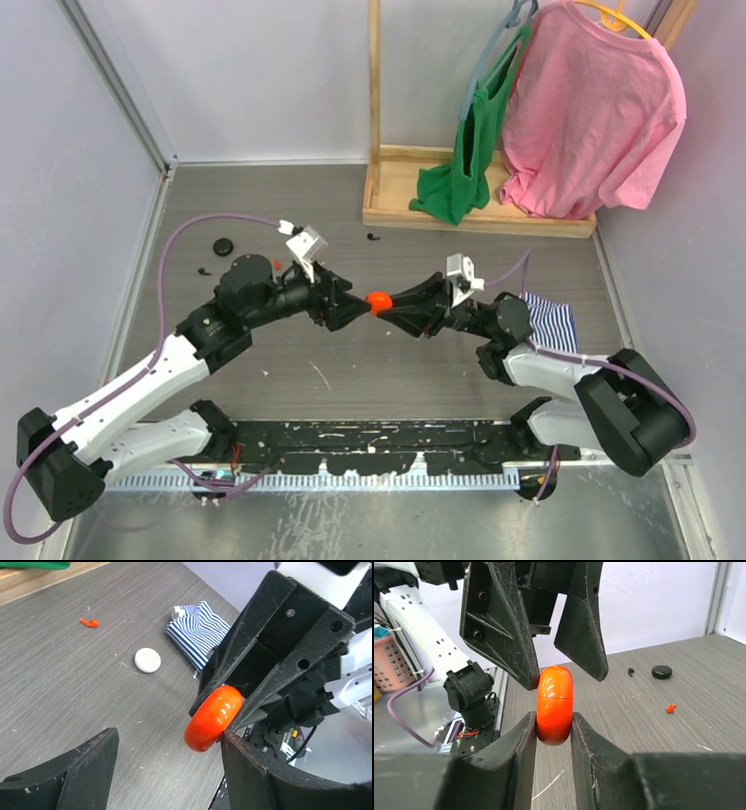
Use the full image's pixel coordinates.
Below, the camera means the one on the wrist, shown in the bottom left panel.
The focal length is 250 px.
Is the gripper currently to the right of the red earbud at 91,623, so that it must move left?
Yes
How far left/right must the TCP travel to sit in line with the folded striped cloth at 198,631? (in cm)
6.0 cm right
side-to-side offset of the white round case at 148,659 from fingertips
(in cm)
4.3 cm left
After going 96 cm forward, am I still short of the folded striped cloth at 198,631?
No
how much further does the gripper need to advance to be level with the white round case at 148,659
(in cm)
27.8 cm
